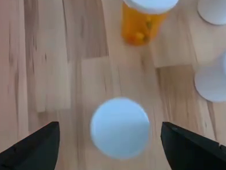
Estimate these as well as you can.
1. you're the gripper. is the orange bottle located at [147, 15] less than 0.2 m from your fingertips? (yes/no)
yes
